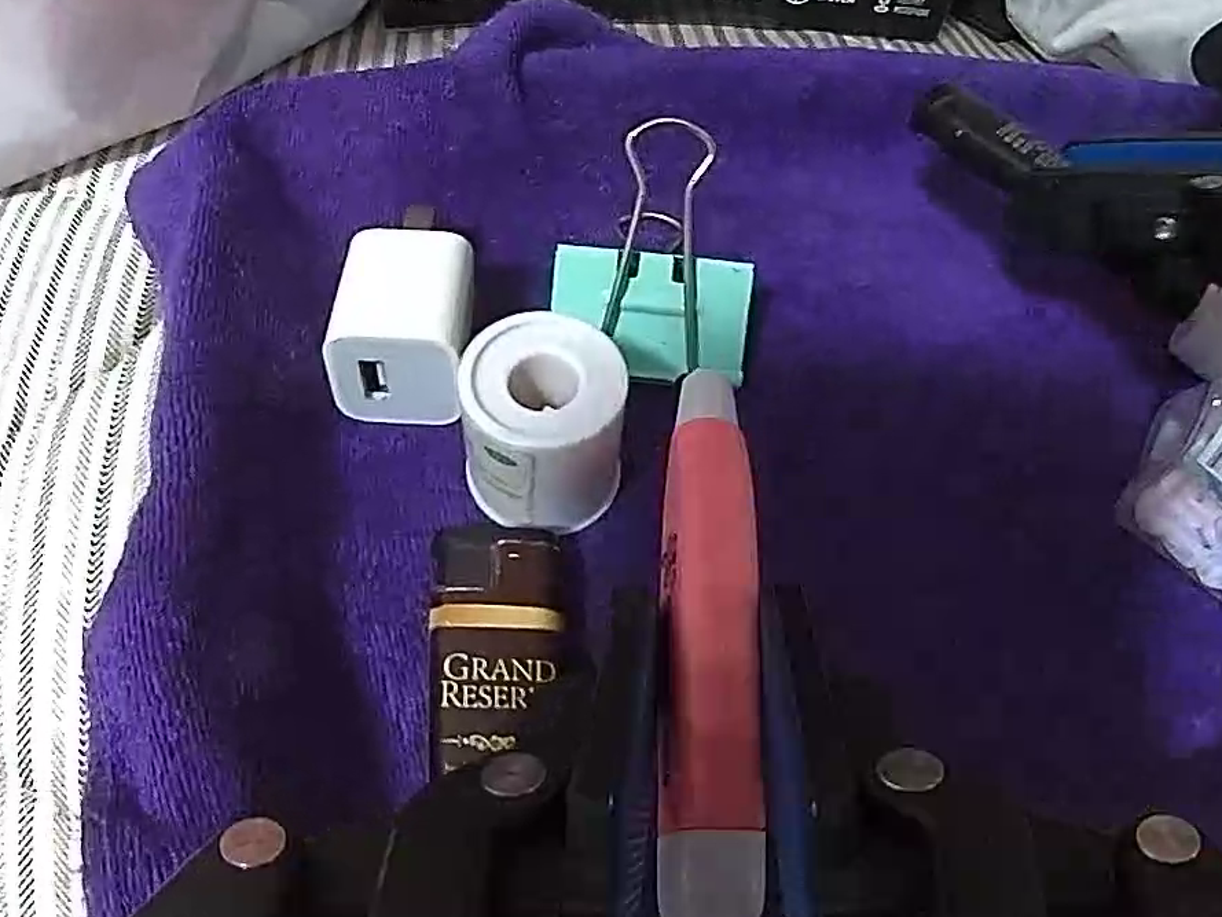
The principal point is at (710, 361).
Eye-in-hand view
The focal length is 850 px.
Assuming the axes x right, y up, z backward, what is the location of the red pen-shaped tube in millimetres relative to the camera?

(1, -26, -114)

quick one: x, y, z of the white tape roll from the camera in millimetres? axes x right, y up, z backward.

(-26, -4, -135)

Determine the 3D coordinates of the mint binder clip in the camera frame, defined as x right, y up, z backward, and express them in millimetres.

(-10, 17, -172)

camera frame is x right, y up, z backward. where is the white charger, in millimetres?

(-55, 13, -144)

